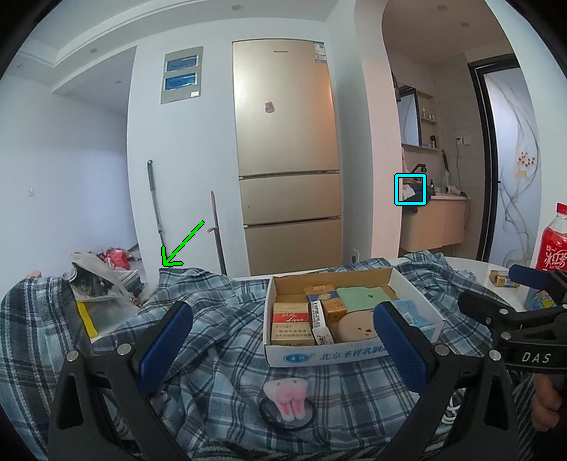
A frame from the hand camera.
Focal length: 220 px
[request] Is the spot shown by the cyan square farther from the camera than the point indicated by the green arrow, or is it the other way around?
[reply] the point indicated by the green arrow
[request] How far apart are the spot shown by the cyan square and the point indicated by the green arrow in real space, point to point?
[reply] approximately 194.8 centimetres
